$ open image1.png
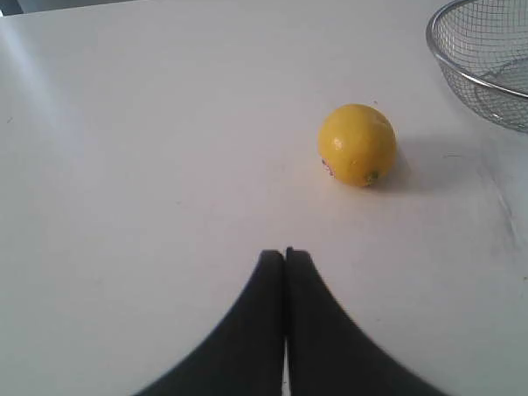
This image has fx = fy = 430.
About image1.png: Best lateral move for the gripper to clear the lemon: left.
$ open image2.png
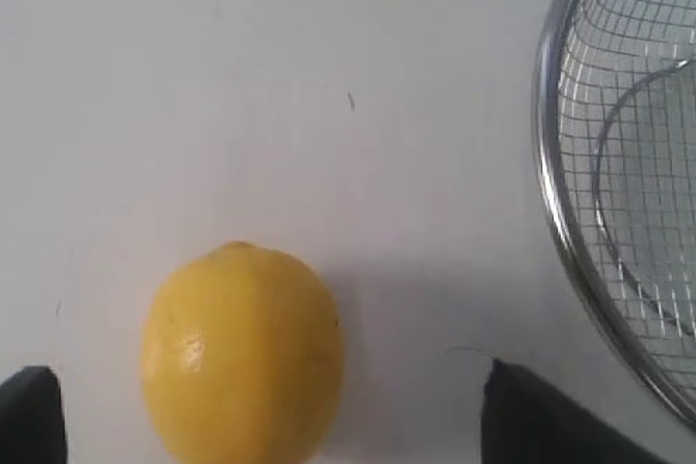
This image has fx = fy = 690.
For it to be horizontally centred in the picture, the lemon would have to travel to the right.
